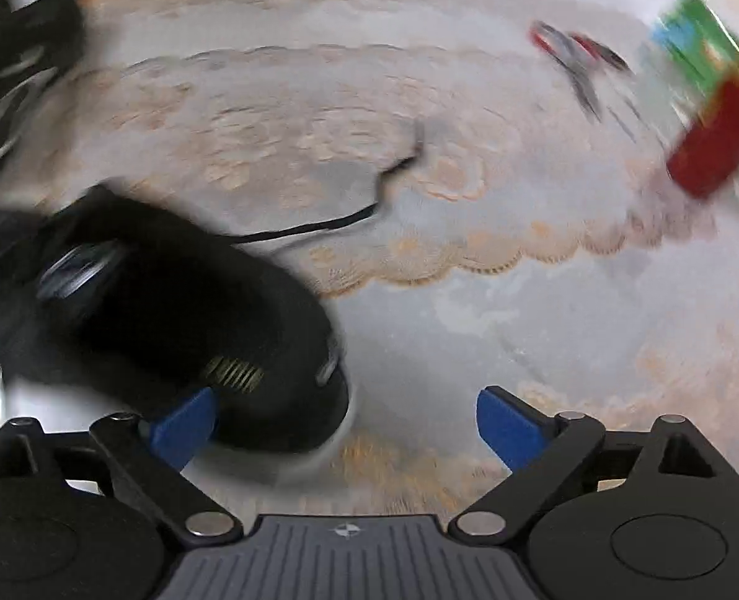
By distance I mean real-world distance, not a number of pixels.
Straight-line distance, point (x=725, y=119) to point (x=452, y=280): 34.7 cm.
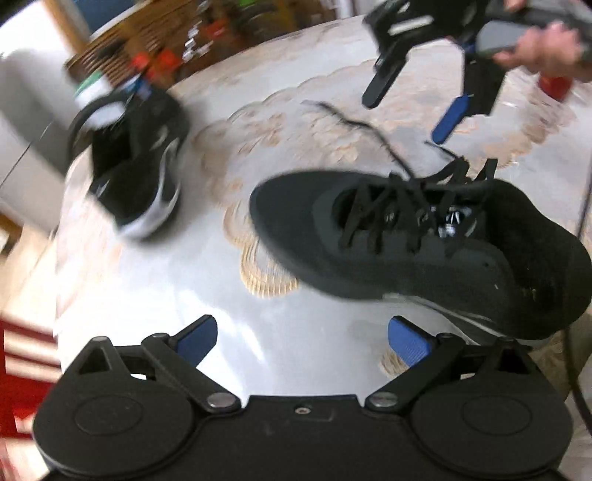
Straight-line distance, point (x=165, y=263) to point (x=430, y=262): 26.8 cm.
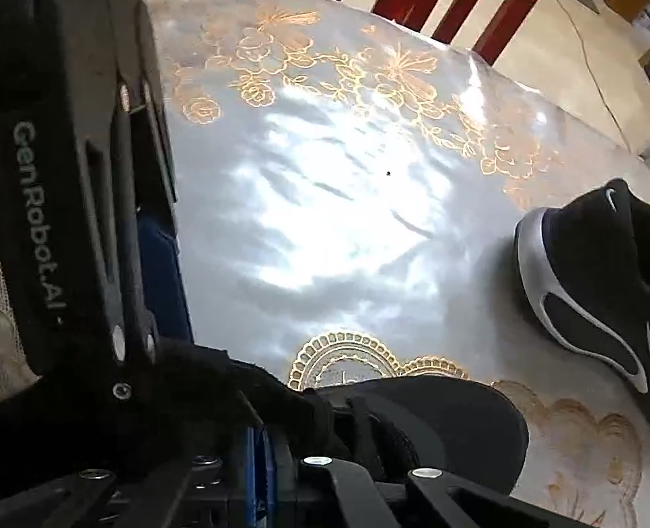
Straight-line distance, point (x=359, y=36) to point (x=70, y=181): 39.2 cm.
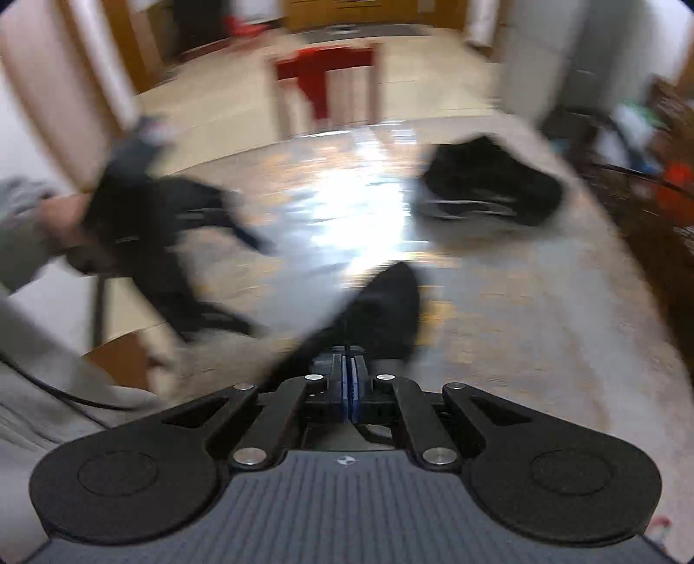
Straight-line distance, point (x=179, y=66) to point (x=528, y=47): 333.4 cm.
